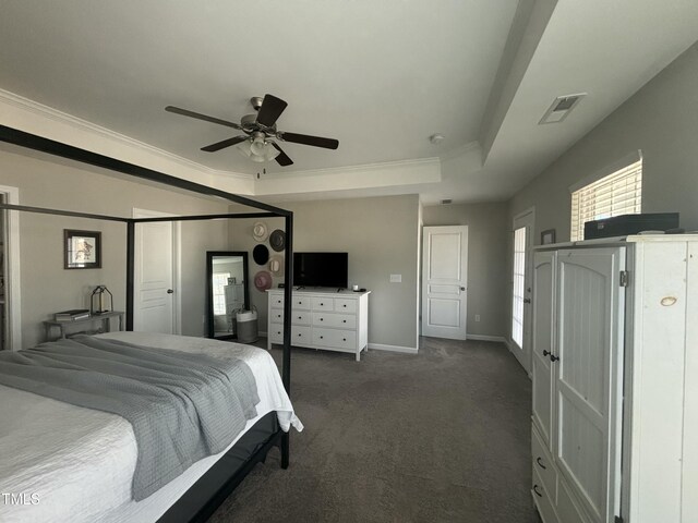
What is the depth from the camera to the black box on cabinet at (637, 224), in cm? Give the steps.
Opposite edges: (583, 229), (679, 220)
Physical span across the line of sight ≈ 37.5 cm
Span in the image = √((679 − 583)² + (229 − 220)²) = 96 px
Focal length ≈ 280 px
Depth = focal length × physical span ÷ span in the image = 280 × 37.5 ÷ 96 = 109.4 cm
